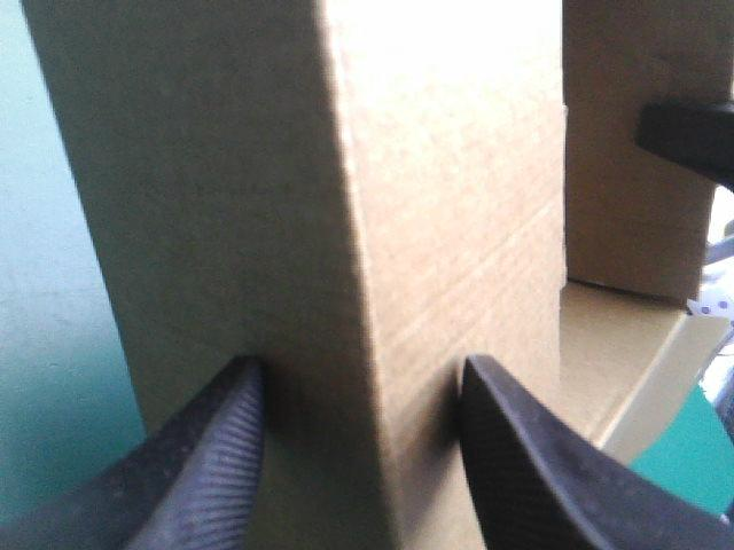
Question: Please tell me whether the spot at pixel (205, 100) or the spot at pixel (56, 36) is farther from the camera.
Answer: the spot at pixel (56, 36)

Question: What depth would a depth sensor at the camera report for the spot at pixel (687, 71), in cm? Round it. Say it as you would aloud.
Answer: twenty-six centimetres

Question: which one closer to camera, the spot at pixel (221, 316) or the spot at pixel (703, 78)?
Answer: the spot at pixel (221, 316)

